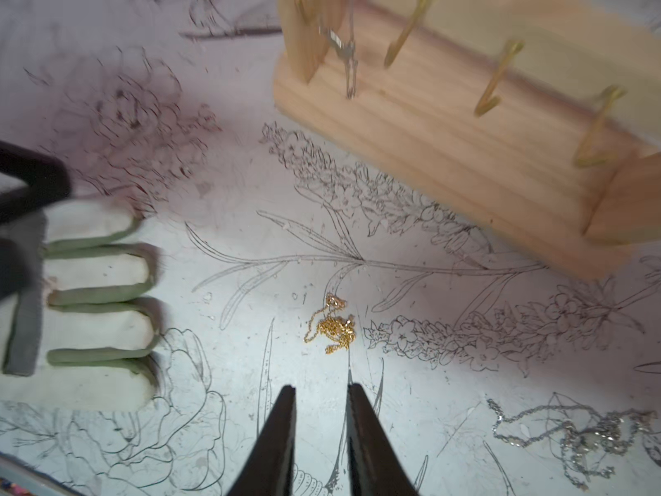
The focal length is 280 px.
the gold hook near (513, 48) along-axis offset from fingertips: 7.3 cm
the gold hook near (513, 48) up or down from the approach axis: up
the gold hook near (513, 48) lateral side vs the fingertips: right
